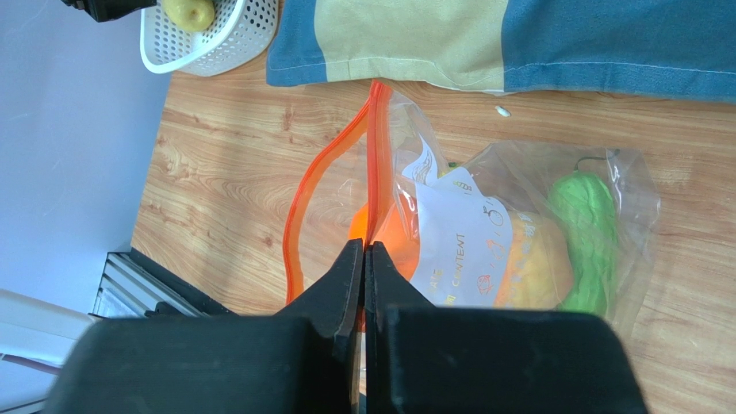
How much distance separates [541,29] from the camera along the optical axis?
253 mm

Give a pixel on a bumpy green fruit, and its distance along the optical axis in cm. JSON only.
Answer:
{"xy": [587, 233], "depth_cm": 29.5}

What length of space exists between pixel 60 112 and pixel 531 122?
0.705 m

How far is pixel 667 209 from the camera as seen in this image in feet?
0.940

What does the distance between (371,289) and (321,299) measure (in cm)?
1.4

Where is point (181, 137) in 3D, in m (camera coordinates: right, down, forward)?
(-0.315, -0.118, 0.641)

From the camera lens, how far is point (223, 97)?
0.592 m

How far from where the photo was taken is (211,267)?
22.22 inches

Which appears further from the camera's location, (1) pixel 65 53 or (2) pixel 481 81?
(1) pixel 65 53

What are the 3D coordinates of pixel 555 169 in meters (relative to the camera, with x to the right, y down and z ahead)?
(0.169, -0.031, 0.323)

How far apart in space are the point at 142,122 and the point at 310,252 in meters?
0.463

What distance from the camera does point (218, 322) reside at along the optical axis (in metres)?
0.034

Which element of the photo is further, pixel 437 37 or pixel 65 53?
pixel 65 53

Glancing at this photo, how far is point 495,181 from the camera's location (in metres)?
0.334

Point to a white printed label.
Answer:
(458, 241)

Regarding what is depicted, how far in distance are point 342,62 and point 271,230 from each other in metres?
0.243

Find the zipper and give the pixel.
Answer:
(373,172)

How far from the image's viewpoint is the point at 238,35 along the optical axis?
1.599 feet

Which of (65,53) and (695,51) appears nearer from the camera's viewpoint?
(695,51)

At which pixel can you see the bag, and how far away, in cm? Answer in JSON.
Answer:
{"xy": [635, 194], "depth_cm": 29.5}

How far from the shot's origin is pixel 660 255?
28.6cm
